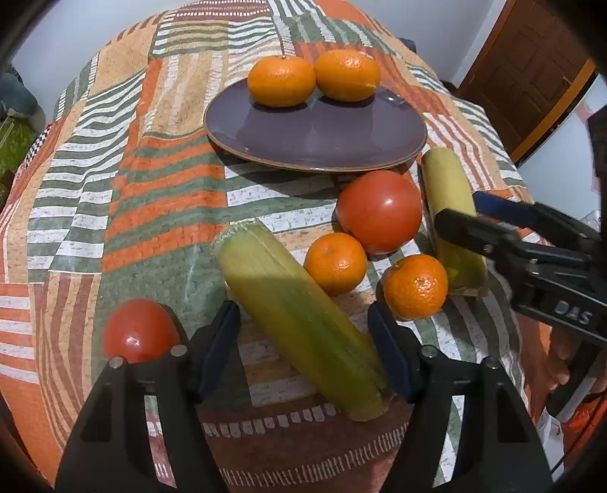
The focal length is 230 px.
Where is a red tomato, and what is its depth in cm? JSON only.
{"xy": [378, 209], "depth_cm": 11.4}
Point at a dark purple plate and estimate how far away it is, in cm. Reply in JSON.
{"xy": [378, 132], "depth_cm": 17.8}
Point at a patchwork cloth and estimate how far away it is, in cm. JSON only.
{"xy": [118, 206], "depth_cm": 13.9}
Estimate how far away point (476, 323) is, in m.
0.120
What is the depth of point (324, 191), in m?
0.161
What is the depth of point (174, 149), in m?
0.159
